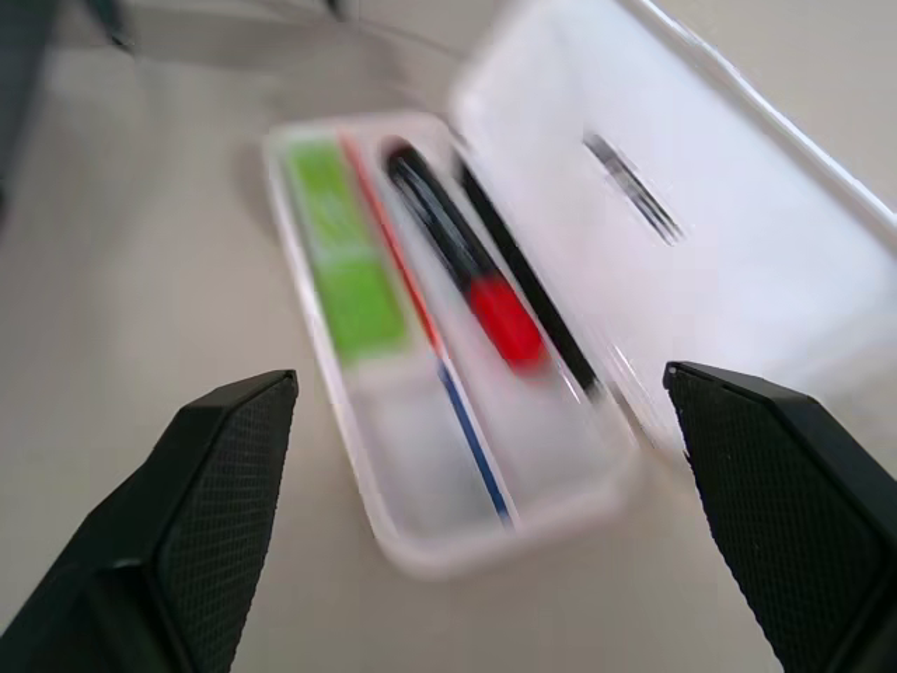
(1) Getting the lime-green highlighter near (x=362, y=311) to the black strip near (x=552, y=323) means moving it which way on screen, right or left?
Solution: right
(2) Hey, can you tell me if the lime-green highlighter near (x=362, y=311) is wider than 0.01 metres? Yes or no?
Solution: yes
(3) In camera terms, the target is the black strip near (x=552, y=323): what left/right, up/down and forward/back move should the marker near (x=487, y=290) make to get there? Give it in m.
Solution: 0.026 to the right; 0.013 down; 0.000 forward
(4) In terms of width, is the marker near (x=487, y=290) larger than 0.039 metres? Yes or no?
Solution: no
